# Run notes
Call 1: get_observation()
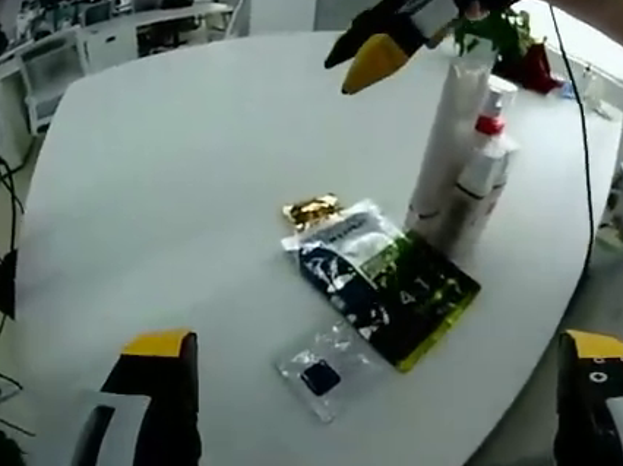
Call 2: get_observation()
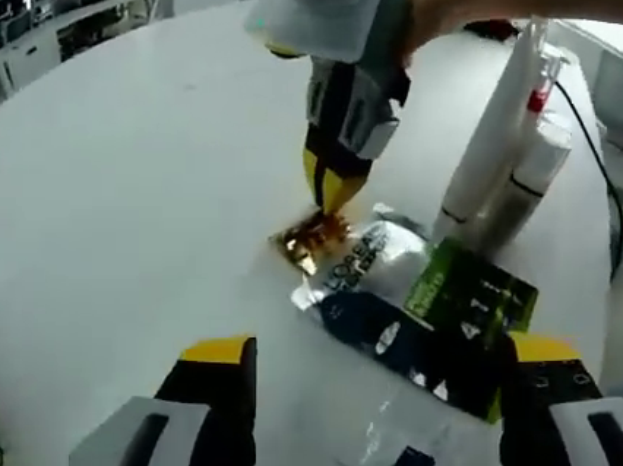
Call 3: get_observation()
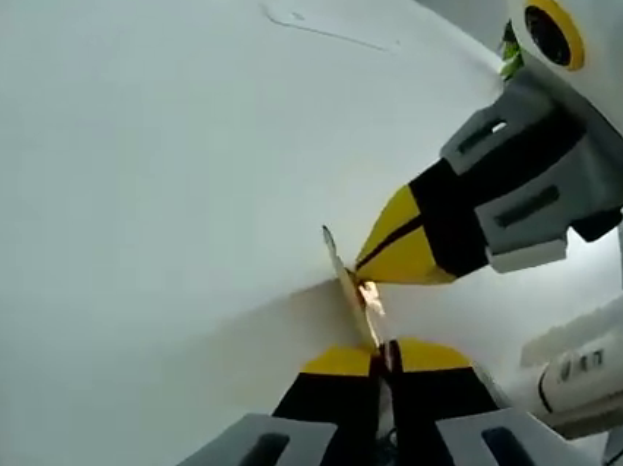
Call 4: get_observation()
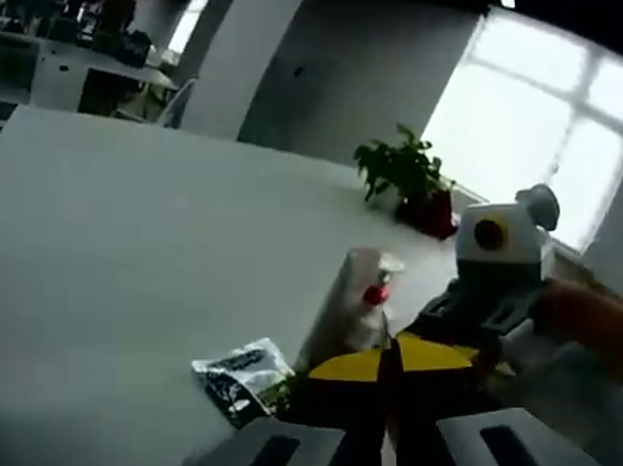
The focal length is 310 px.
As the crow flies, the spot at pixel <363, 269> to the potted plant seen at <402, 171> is 36.3 in.
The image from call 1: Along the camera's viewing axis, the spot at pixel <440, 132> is 8.7 in out.
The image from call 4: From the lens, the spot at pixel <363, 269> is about 12.1 in away.
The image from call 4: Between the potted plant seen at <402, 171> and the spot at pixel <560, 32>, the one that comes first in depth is the potted plant seen at <402, 171>.
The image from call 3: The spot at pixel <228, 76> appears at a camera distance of 7.6 in.
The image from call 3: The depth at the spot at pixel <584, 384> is 3.9 in.
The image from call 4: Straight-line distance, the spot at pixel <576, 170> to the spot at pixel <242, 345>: 102.3 in.
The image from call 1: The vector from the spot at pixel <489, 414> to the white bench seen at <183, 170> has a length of 16.5 in.
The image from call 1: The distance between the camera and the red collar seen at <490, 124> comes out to 9.2 in.
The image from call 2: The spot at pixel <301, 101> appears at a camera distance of 14.9 in.
